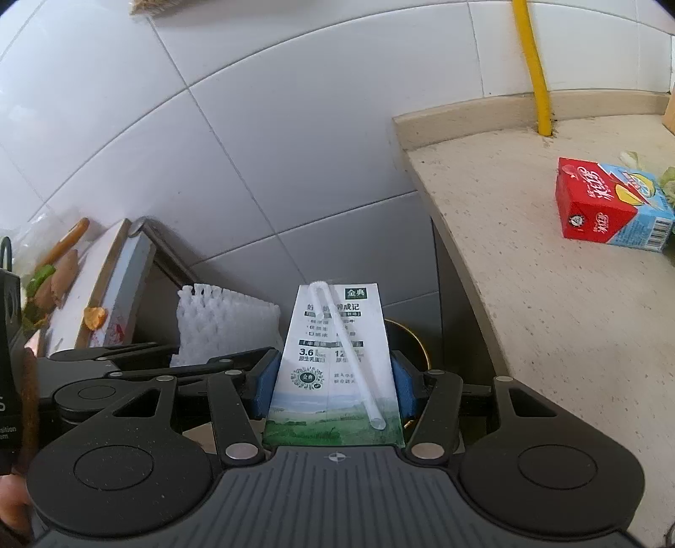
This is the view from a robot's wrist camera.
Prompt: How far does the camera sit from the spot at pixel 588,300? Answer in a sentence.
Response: Measured from the camera, the spot at pixel 588,300 is 17.0 cm away.

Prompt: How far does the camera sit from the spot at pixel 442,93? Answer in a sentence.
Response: Measured from the camera, the spot at pixel 442,93 is 30.9 cm away.

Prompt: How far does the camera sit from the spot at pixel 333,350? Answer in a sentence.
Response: Measured from the camera, the spot at pixel 333,350 is 12.4 cm away.

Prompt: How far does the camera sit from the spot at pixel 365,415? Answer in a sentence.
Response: Measured from the camera, the spot at pixel 365,415 is 10.1 cm away.

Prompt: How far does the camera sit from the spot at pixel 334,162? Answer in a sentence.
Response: Measured from the camera, the spot at pixel 334,162 is 38.0 cm away.

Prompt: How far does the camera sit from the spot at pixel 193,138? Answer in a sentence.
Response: Measured from the camera, the spot at pixel 193,138 is 33.0 cm away.

